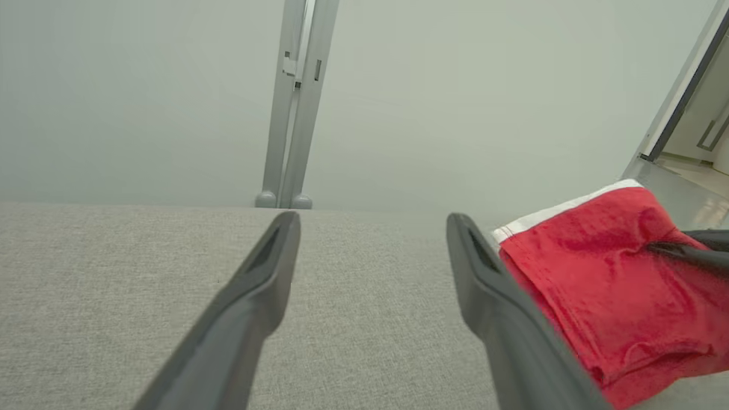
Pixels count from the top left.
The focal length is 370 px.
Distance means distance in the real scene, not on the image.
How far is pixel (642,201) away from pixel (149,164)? My estimate is 27.0 inches.
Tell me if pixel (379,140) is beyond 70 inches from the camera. no
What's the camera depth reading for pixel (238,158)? Pixel (238,158) sits about 26.4 inches away.
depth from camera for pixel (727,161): I'd say 140.6 inches.
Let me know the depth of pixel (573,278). About 12.3 inches.
